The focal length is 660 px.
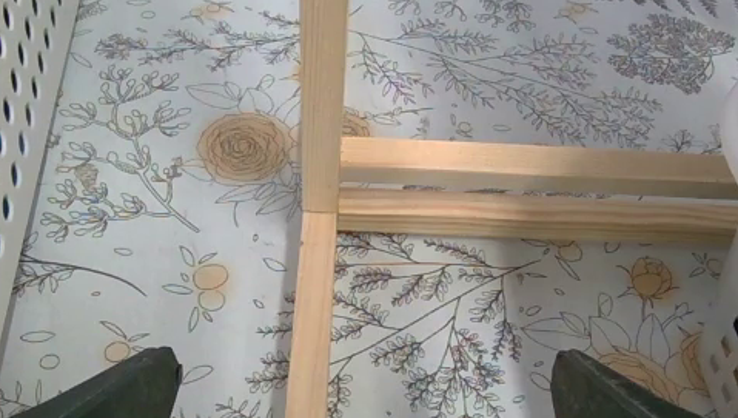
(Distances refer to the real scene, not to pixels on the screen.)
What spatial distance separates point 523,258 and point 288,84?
13.3cm

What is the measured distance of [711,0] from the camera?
14.68 inches

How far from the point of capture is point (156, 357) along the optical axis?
0.14 metres

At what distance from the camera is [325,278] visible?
21.8 centimetres

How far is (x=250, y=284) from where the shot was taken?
0.24 m

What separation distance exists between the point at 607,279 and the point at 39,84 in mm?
235

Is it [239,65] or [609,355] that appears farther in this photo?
[239,65]

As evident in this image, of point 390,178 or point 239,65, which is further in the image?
point 239,65

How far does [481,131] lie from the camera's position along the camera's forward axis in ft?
0.98

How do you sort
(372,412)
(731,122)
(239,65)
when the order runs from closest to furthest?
(731,122)
(372,412)
(239,65)

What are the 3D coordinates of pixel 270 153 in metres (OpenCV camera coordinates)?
(-0.042, -0.023, 0.284)

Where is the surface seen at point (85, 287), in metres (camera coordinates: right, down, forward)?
(-0.103, 0.029, 0.240)

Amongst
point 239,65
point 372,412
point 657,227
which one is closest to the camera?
point 372,412

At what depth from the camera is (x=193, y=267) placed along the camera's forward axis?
24.7 cm

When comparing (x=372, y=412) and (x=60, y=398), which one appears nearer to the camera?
(x=60, y=398)

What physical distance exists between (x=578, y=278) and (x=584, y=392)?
13.5 cm

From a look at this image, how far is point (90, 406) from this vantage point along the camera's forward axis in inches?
4.11

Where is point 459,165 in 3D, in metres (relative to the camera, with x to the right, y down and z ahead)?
(0.031, -0.014, 0.229)

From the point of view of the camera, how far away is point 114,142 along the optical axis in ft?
0.93

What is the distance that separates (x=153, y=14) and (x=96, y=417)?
0.27m

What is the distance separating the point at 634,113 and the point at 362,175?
155 millimetres

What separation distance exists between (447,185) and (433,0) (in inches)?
6.17

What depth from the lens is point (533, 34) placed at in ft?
1.13
